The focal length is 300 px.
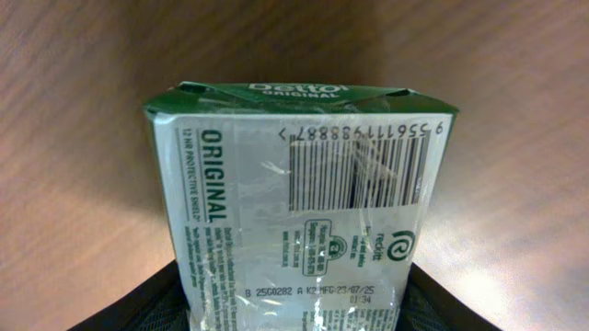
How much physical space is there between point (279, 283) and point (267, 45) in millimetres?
58

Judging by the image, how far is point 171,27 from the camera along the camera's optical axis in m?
0.08

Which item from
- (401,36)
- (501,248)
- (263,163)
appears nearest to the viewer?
(263,163)

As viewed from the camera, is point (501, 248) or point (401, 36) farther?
point (501, 248)

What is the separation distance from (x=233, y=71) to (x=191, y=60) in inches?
0.44

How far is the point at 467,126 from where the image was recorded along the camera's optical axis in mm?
85

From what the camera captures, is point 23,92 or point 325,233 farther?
point 23,92

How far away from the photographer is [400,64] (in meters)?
0.08

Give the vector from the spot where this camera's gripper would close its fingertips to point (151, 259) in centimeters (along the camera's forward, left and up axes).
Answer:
(1.3, 5.1, 0.0)

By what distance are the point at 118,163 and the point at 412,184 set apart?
0.278ft

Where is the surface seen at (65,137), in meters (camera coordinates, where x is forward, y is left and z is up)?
(0.089, 0.068, 0.008)

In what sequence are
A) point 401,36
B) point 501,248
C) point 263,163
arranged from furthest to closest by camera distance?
point 501,248 > point 401,36 > point 263,163

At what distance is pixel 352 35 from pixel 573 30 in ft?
0.18

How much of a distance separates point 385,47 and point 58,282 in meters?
0.14

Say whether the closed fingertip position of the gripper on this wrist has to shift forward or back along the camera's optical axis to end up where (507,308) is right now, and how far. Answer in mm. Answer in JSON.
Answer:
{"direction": "forward", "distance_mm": 20}

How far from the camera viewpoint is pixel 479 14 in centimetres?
7.3

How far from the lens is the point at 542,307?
114 mm

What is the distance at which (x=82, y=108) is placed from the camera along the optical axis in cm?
8.5

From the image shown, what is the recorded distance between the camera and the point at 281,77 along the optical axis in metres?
0.08

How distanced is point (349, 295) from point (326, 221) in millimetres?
22

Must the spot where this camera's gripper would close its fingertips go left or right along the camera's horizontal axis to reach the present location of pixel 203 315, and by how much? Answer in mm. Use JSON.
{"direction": "left", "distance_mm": 20}

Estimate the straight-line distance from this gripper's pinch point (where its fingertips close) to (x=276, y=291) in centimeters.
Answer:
2.8

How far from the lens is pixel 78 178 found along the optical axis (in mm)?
95

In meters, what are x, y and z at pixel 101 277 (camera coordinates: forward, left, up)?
(0.112, 0.072, -0.043)

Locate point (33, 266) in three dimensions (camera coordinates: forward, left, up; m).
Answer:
(0.111, 0.097, -0.038)

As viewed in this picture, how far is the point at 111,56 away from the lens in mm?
79

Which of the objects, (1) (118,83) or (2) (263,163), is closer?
(2) (263,163)
